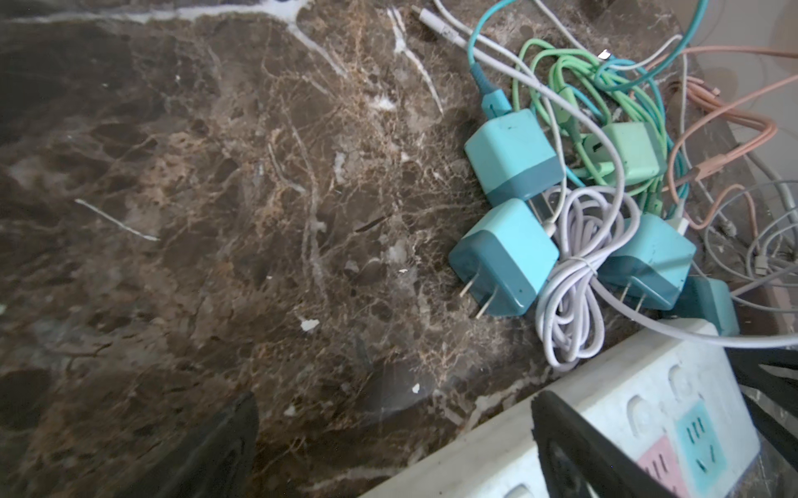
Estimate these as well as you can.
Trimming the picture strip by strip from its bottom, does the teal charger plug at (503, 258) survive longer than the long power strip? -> Yes.
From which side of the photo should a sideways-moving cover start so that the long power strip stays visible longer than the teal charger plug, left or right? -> Left.
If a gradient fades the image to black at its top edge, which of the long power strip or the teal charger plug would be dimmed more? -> The teal charger plug.
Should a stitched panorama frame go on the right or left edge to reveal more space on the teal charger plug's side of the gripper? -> Right.
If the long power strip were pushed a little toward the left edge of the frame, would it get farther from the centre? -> No.
